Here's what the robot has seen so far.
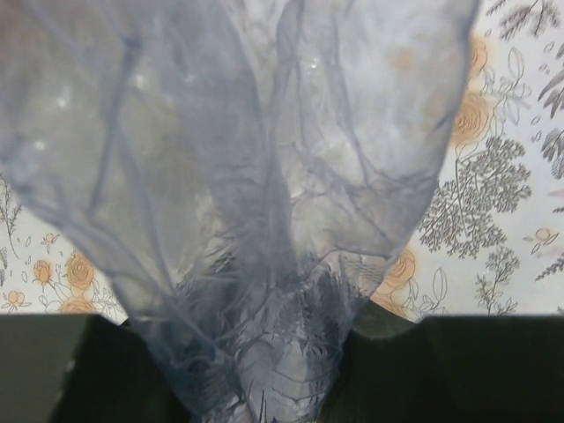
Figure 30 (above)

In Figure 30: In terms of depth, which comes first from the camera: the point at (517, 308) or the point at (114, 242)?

It looks like the point at (517, 308) is nearer.

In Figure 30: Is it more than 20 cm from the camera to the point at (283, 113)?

yep

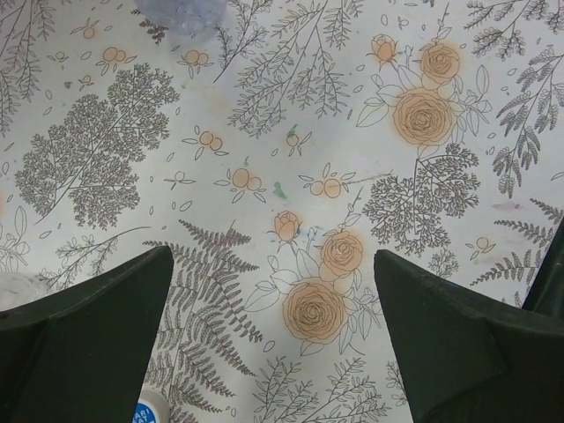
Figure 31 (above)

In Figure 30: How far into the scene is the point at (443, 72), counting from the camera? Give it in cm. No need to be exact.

The camera is 23 cm from the point at (443, 72).

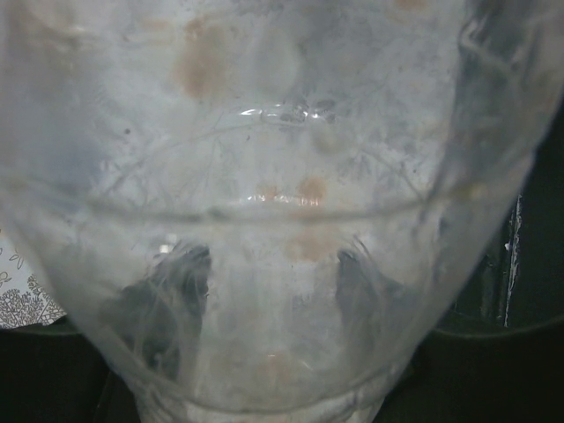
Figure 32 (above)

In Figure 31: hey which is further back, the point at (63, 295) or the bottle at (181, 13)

The bottle at (181, 13) sits farther back.

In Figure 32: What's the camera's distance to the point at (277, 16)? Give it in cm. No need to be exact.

Maybe 31 cm.

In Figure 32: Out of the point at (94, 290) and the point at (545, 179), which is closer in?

the point at (94, 290)

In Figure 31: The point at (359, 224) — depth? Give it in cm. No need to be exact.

Roughly 22 cm from the viewpoint.

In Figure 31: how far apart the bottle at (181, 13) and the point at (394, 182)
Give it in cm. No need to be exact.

They're about 19 cm apart.

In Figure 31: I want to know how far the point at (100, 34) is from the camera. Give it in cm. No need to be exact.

I'd estimate 25 cm.

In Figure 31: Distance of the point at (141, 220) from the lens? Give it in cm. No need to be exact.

About 23 cm from the camera.

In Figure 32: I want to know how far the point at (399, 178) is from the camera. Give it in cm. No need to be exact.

Estimated at 30 cm.

